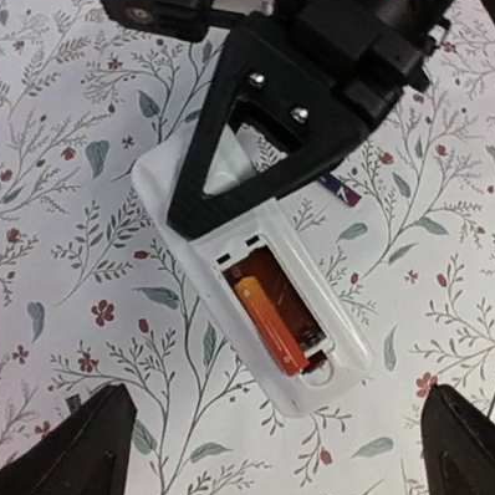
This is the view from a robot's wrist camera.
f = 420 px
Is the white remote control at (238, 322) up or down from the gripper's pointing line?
Down
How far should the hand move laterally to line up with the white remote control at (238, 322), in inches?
Left by 0.6 in
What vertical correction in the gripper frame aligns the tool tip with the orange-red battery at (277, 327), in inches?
Down by 1.1 in
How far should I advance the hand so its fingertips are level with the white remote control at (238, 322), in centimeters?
About 6.5 cm
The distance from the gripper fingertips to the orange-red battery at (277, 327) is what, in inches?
About 2.7 in
